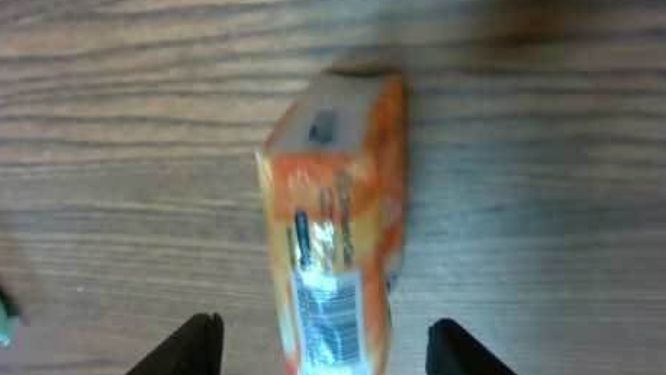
Input: Please compute the straight-line distance between the surface at (19, 125) and the surface at (512, 7). I need it in mm. Roughly is fine.
Output: 175 millimeters
Input: Say the depth of the surface at (512, 7). I need it in mm. Roughly is fine.
Output: 113 millimeters
Input: how far away is the surface at (557, 230) from the surface at (327, 167)
I need it in mm. Roughly is fine.
Output: 87 millimeters
Input: the depth at the surface at (124, 311) in mm? Roughly is fine.
Output: 217 millimeters
